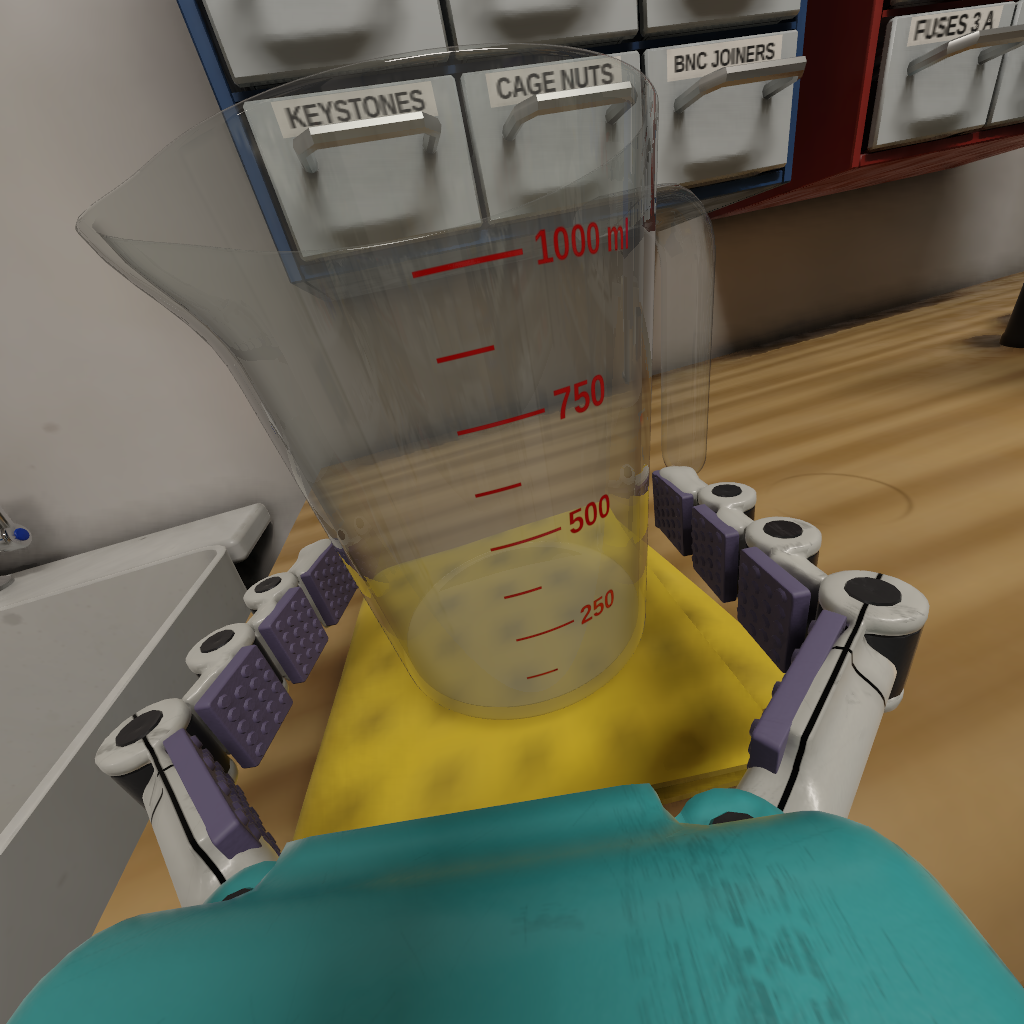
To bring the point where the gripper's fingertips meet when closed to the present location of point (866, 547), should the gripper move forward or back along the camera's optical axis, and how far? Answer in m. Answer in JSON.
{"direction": "forward", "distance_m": 0.040}

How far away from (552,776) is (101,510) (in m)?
0.623

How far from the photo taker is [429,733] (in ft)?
0.451

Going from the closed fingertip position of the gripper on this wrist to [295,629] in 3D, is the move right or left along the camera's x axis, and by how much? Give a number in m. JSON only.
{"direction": "left", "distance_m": 0.057}

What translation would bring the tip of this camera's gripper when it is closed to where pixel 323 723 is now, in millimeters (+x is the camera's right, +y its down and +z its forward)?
(-73, 81, 15)

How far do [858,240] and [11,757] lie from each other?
4.229 ft

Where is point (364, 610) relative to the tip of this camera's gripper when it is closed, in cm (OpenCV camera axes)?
(-7.2, 4.5, 5.9)

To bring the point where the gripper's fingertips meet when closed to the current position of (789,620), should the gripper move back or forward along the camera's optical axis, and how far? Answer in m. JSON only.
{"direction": "back", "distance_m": 0.070}

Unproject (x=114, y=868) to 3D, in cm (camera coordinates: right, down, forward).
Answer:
(-21.0, 18.8, 21.0)

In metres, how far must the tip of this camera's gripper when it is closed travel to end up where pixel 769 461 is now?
0.237

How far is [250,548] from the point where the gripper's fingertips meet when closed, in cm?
41.6

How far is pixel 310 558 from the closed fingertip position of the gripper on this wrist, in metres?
0.065

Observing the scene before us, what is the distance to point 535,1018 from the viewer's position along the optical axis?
28 mm

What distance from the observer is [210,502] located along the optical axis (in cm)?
50.5

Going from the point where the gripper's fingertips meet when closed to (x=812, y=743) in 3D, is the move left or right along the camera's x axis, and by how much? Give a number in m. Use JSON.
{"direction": "right", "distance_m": 0.046}

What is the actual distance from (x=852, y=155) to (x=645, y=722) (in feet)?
1.734

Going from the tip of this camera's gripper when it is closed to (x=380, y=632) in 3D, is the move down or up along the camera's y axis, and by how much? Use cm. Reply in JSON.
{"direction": "down", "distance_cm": 5.0}

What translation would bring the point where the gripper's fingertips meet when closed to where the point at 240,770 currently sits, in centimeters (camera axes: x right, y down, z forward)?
(-10.0, 9.3, 0.4)

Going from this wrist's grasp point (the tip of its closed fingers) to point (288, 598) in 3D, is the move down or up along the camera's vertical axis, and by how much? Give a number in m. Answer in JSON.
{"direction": "down", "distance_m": 0.018}

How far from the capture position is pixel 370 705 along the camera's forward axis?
15.1 cm
